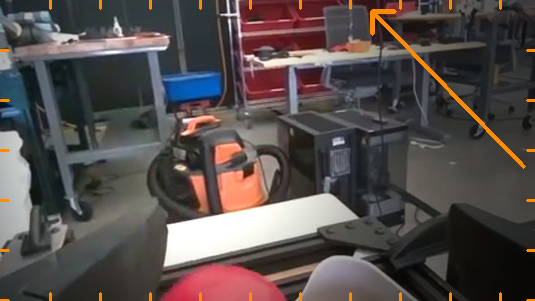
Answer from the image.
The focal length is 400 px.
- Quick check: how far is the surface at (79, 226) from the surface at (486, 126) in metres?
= 3.09
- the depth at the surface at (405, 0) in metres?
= 4.02
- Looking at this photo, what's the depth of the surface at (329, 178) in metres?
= 1.96
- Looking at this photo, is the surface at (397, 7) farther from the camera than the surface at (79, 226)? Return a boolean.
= true
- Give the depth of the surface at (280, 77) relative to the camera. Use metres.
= 3.75
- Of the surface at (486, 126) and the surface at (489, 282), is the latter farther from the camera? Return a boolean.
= false
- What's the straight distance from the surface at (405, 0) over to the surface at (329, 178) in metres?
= 2.85
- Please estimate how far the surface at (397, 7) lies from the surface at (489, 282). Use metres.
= 4.10
